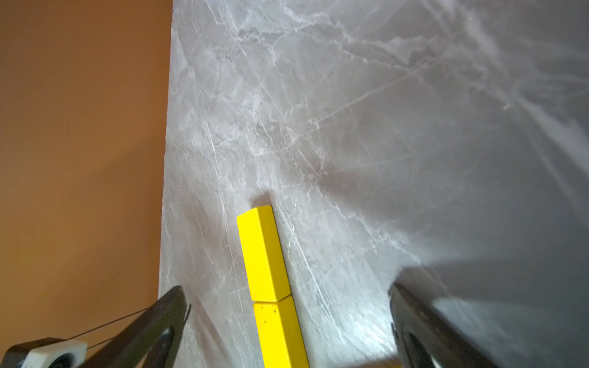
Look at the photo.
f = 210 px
In this image, the depth of the yellow corner block at (277,321) is roughly 5.4 inches.
For the TCP to aim directly at the yellow corner block at (277,321), the required in-plane correction is 0.3 inches to the left and 2.0 inches down.
